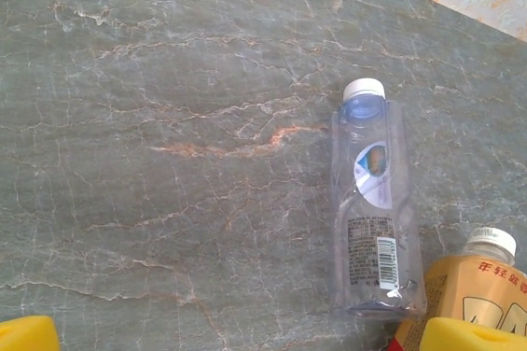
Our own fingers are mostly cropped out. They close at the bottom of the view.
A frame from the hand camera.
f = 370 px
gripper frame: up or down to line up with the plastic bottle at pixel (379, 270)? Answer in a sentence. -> For pointing at the plastic bottle at pixel (379, 270), the required vertical shift in the tool frame is down.
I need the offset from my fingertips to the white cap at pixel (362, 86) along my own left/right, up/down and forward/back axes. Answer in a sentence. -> Move 95 millimeters right, 27 millimeters up and 228 millimeters forward.
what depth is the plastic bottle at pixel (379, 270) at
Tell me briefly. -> 208 millimeters, roughly.
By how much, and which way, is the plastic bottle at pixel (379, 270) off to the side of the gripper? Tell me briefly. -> Estimate: 80 millimeters right.
